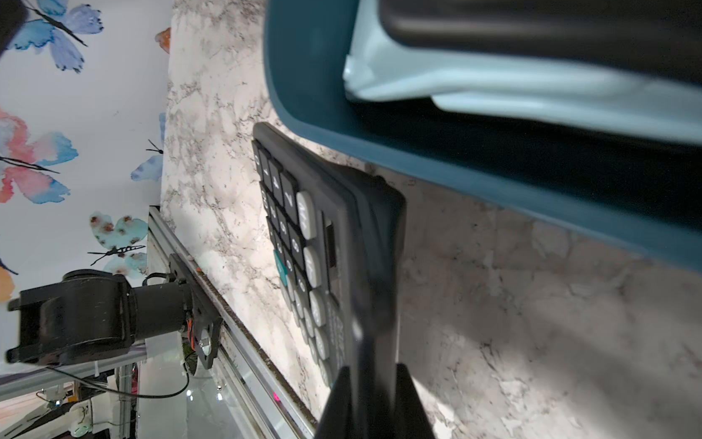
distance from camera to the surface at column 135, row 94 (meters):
0.558
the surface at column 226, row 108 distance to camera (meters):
0.341
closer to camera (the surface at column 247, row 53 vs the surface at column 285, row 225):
surface at column 285, row 225
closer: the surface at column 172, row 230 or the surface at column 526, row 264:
surface at column 526, row 264
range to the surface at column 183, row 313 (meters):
0.383
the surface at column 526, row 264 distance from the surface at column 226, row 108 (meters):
0.345
